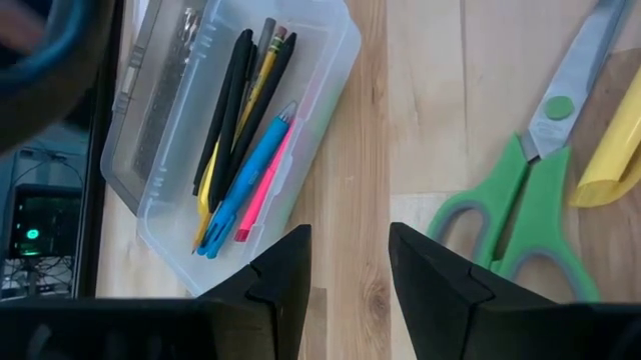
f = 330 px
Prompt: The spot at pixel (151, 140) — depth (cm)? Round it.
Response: 36 cm.

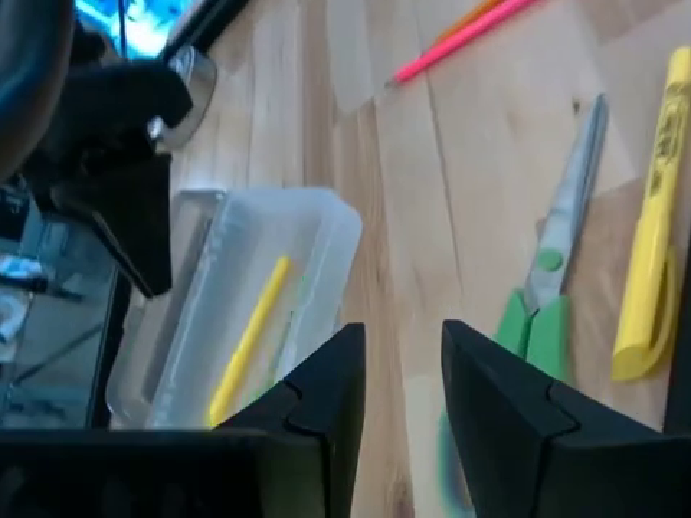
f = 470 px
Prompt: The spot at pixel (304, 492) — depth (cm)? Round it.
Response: 5 cm.

